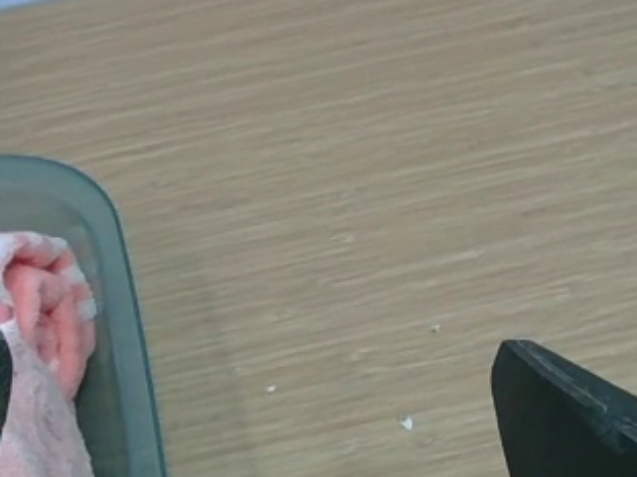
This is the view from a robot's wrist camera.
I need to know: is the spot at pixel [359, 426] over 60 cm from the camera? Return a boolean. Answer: false
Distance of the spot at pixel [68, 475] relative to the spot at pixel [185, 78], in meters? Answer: Around 0.32 m, point to point.
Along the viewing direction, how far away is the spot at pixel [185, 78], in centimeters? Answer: It's roughly 54 cm from the lens.
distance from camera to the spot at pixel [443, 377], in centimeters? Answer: Looks like 36 cm.
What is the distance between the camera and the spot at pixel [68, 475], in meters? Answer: 0.28 m.
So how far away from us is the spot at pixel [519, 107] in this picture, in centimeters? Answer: It's 48 cm away.
